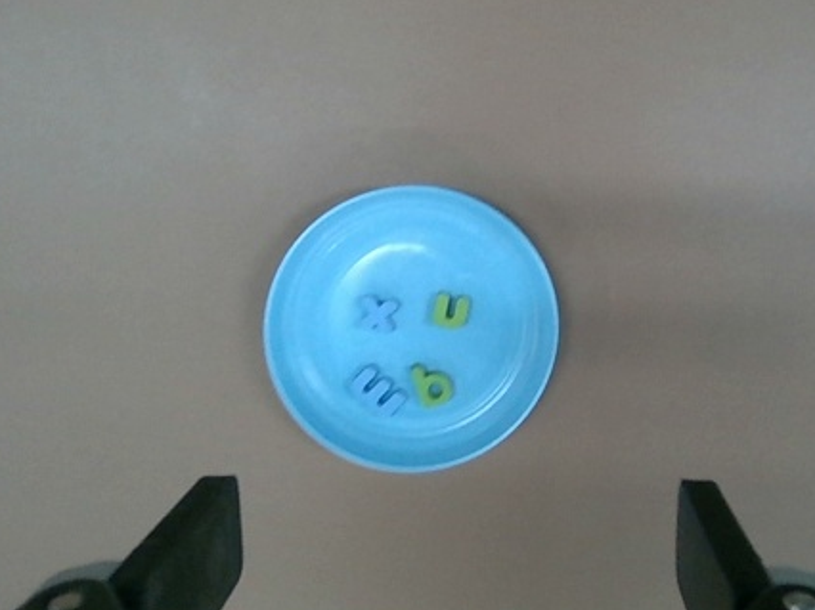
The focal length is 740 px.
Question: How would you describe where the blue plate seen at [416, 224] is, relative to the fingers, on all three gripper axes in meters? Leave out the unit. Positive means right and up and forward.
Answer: (-0.053, 0.043, 0.358)

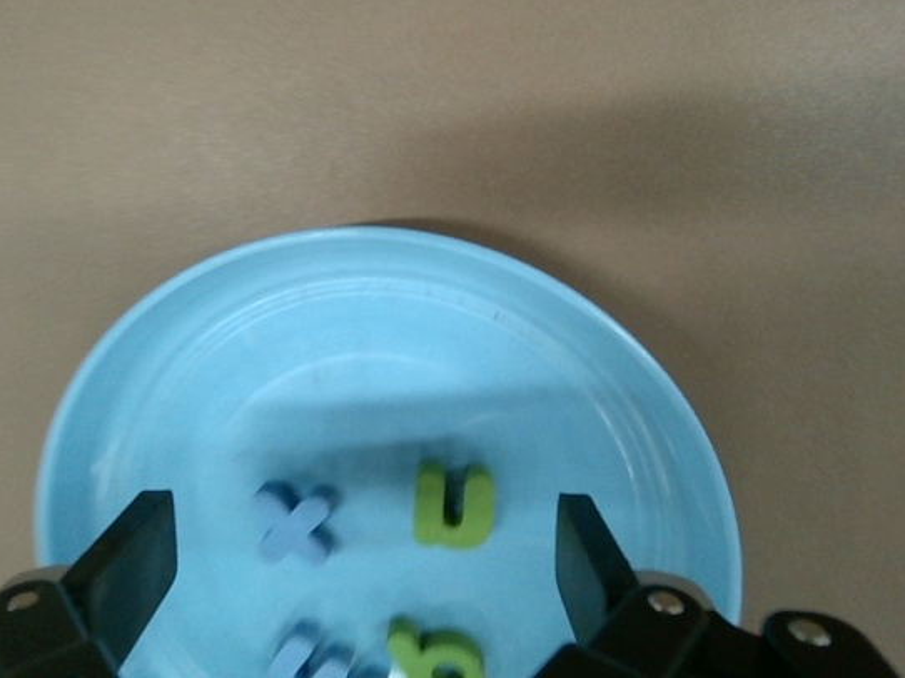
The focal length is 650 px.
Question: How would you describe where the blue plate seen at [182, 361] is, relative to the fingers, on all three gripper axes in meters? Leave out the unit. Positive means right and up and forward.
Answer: (-0.057, 0.036, 0.034)

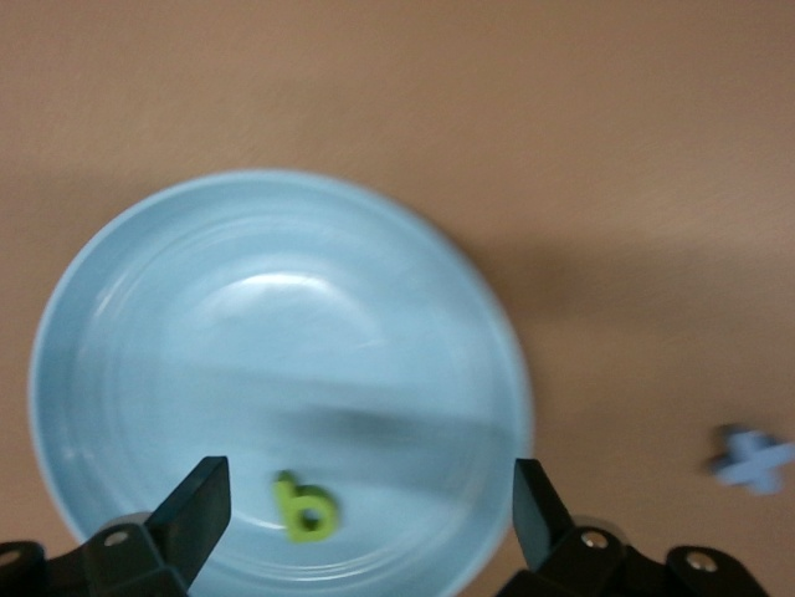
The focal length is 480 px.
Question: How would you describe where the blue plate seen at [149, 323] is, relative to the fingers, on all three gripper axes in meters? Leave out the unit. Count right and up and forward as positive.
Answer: (-0.098, 0.050, 0.045)

